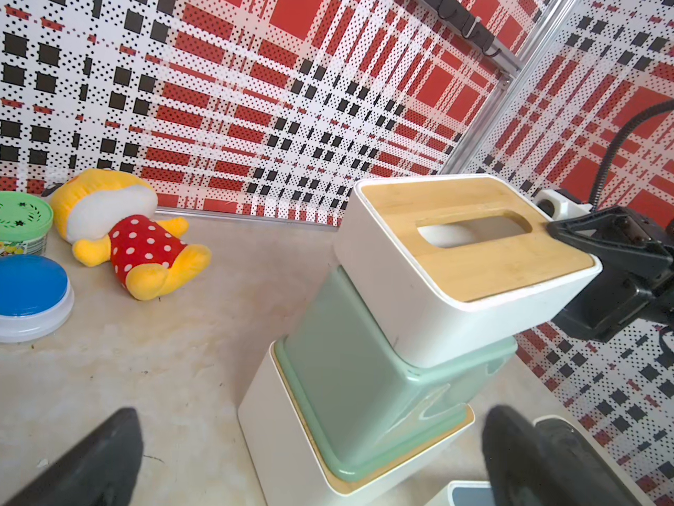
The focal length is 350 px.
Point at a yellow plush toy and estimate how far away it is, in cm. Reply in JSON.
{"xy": [105, 202], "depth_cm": 41.5}
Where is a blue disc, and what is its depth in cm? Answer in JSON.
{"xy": [18, 286], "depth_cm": 33.4}
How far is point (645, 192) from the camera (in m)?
0.647
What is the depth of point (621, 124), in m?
0.679
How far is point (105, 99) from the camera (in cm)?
48.5
